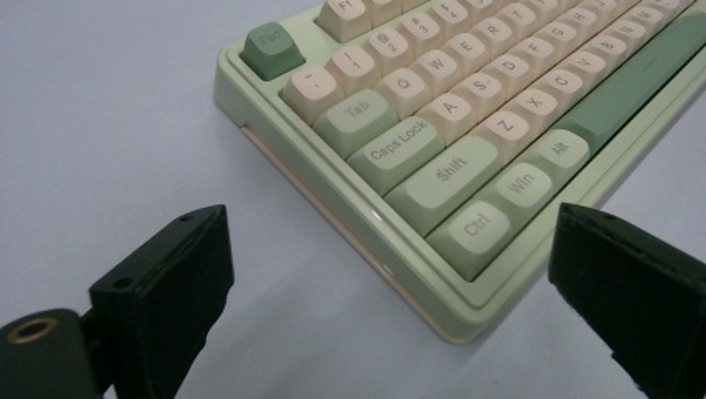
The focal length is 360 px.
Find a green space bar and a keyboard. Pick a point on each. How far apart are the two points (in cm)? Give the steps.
Green space bar: pixel (606, 108), depth: about 13.8 cm
Keyboard: pixel (447, 115), depth: about 12.9 cm
Gap across the image: about 6.4 cm
Depth gap = 13.8 - 12.9 = 0.9 cm
Straight-line distance = sqrt(gap across the image^2 + depth gap^2) = sqrt(6.4^2 + 0.9^2) = 6.5 cm
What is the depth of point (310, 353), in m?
0.114
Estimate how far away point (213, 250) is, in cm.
8.1
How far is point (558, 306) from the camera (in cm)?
12.4
